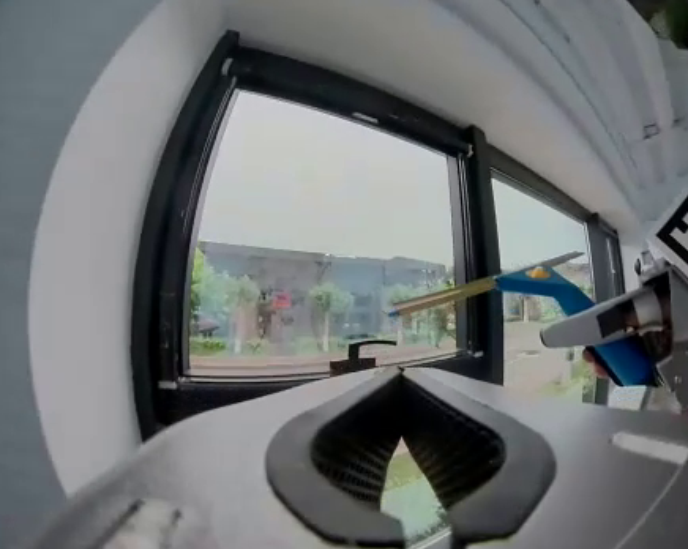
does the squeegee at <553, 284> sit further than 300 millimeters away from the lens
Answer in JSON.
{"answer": false}
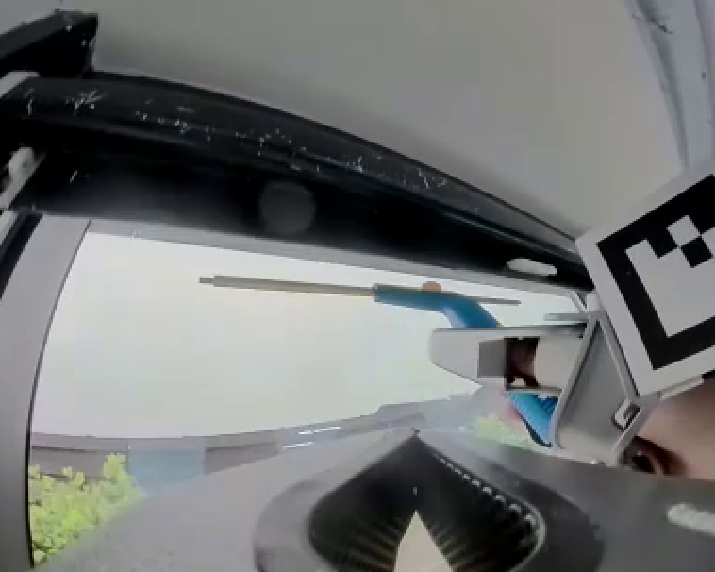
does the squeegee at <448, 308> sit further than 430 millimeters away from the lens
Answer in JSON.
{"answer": false}
